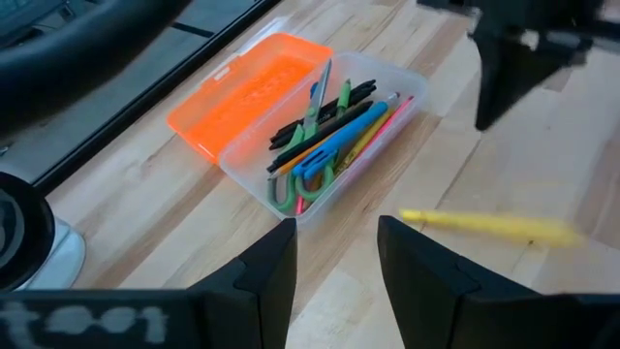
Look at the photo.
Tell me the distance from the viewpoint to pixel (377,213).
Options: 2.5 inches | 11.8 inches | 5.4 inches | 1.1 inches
11.8 inches
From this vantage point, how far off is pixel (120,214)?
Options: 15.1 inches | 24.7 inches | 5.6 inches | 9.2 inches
15.1 inches
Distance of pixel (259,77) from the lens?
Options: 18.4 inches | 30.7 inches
18.4 inches
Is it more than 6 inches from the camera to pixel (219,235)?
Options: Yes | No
Yes
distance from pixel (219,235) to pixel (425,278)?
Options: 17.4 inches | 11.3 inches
11.3 inches
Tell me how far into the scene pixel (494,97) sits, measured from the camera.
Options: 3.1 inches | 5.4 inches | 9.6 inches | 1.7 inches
9.6 inches
